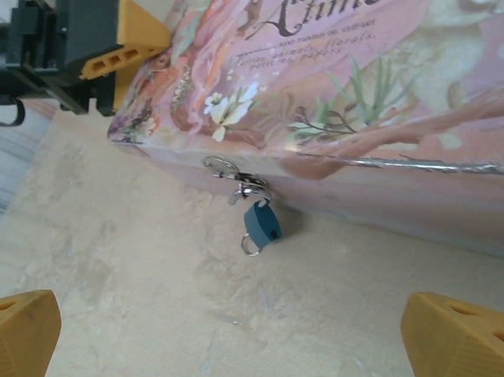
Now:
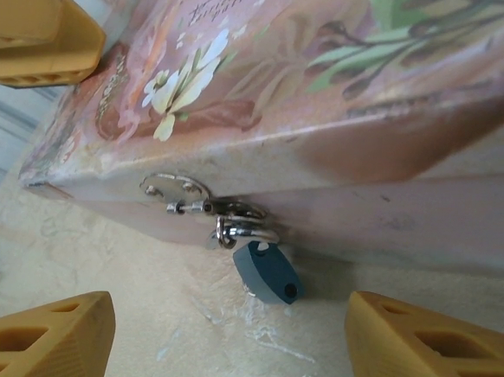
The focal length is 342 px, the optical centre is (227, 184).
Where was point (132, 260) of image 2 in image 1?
[151, 312]
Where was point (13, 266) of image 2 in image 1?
out of view
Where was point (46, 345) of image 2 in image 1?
on the gripper
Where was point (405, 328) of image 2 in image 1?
on the gripper
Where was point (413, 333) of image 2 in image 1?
on the gripper
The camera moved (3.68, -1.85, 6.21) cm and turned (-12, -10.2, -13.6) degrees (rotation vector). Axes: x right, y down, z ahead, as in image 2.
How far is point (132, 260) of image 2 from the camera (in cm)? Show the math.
In image 1: (151, 312)
Lens distortion: small
Corrected for the turn = (151, 312) rotated by (12, 10.2, 13.6) degrees = (197, 221)
Shift in x = 197 - 132 = 65 px
Pixels from centre = 197 - 227 = -30 px
Depth = (focal length * move right - pixels from centre * move ahead) / shift = (342 * 3.68 - (-30) * 6.21) / 65 = (1258.56 - (-186.3)) / 65 = 1444.86 / 65 = 22.2 cm
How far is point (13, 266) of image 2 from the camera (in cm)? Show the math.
In image 1: out of view, so can't triangulate
Depth by eye: about 37.4 cm
